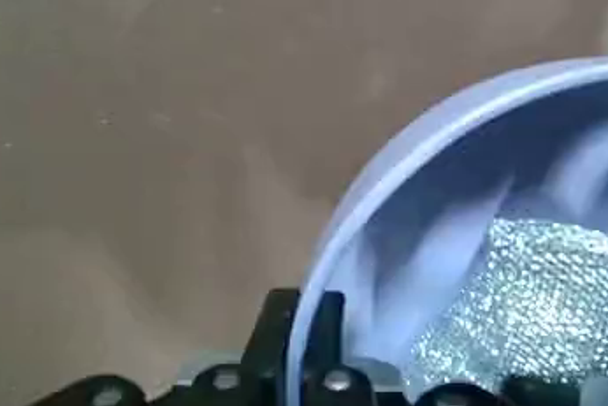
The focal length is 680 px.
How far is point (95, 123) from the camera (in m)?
0.173
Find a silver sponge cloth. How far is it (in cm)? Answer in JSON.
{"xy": [550, 297], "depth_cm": 17.2}
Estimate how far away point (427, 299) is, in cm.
16.8
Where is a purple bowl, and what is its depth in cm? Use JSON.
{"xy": [603, 116], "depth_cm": 15.2}
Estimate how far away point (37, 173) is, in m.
0.174
